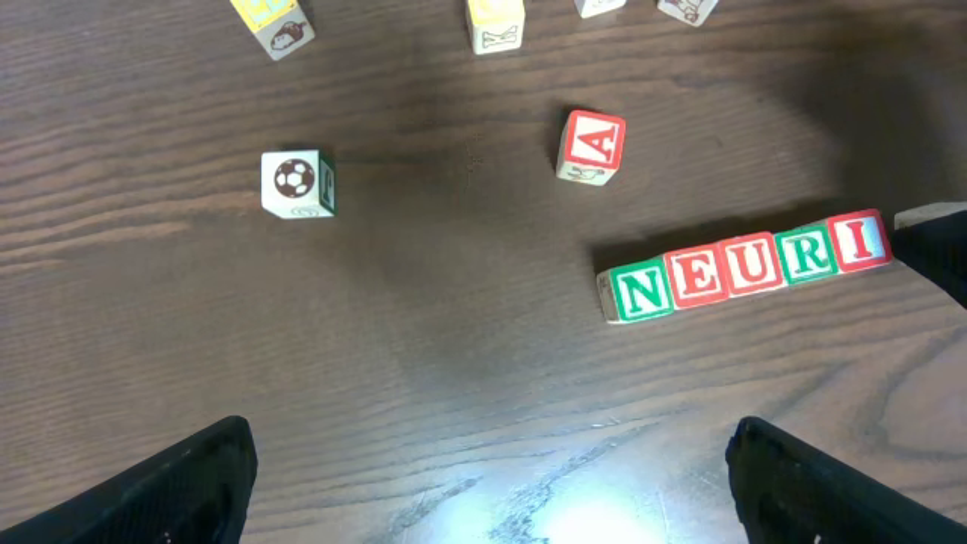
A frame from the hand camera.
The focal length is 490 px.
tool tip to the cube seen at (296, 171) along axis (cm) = 18
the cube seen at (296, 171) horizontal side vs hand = left
